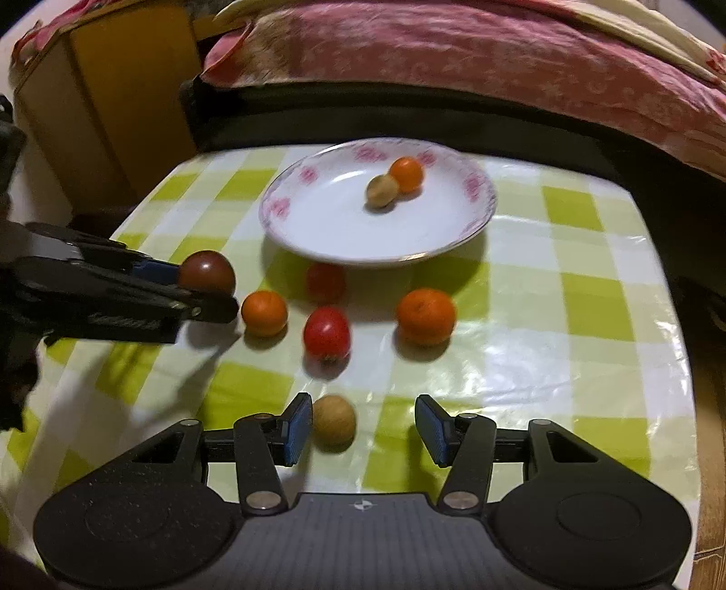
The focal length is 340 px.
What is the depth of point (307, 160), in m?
0.288
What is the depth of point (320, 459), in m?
0.169
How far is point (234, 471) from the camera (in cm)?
16.6
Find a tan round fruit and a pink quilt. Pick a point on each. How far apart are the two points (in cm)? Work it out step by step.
Tan round fruit: at (382, 192), depth ≈ 25.8 cm
Pink quilt: at (453, 59), depth ≈ 25.0 cm
Difference in the image plane ≈ 17.0 cm
Depth difference = 25.8 - 25.0 = 0.8 cm
Distance = √(difference in the image plane² + depth difference²) = √(17.0² + 0.8²) = 17.0 cm
